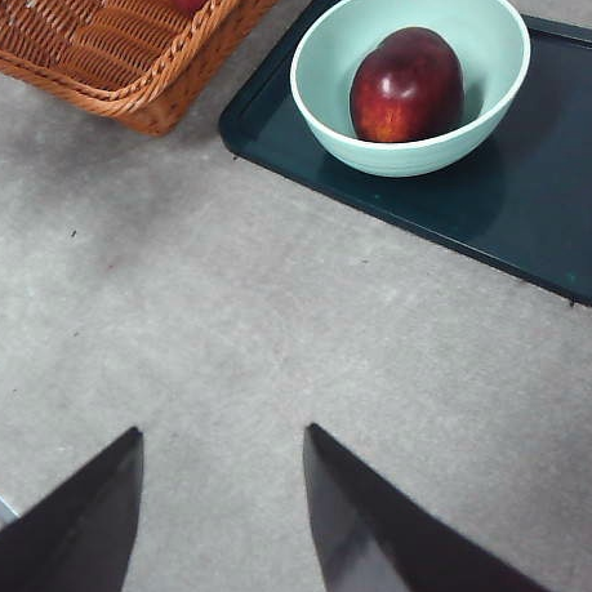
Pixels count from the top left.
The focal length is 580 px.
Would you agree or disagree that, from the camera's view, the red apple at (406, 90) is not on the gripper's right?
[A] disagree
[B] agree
A

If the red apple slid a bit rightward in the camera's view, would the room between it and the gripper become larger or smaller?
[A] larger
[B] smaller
A

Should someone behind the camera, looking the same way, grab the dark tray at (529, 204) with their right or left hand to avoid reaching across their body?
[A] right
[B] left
A

